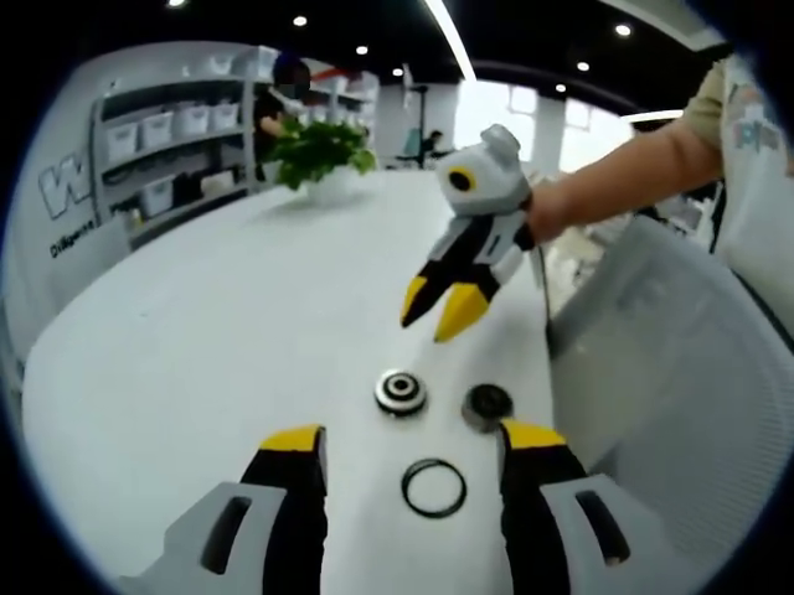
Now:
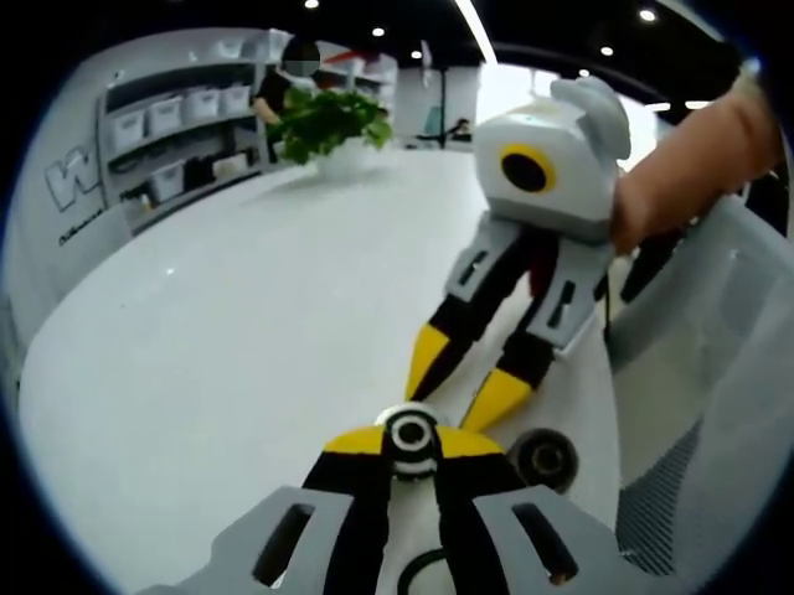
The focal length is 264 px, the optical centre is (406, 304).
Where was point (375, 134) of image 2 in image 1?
[359, 163]
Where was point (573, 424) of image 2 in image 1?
[514, 387]
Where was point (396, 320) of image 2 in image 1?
[386, 321]
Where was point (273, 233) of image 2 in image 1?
[278, 255]
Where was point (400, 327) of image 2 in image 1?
[389, 326]
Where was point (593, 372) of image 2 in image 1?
[532, 354]
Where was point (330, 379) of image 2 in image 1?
[343, 361]
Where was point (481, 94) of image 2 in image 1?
[459, 112]
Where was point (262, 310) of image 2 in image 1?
[283, 316]
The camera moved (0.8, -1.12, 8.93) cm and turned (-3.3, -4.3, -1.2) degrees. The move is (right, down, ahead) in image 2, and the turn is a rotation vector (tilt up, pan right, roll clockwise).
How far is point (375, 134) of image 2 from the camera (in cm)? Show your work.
Same point in image 1: (359, 163)
Lens distortion: too large to triangulate
Estimated depth ≈ 59.9 cm
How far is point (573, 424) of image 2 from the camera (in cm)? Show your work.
Same point in image 1: (514, 387)
Lens distortion: too large to triangulate
Estimated depth ≈ 13.6 cm
